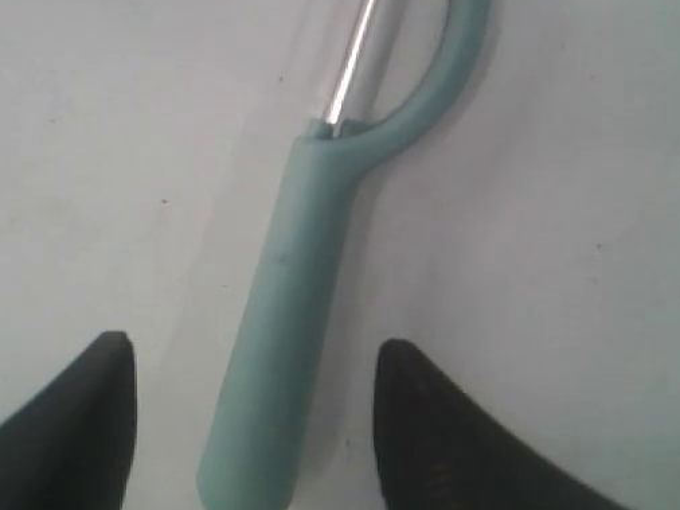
Is the closest approach of the TCP's axis to the small handle located at <247, 471> within 2cm?

no

How far away along the pointing direction is the small handle located at <247, 471> from the gripper fingertips? (Unit: centimeters) Just the number.

2.5

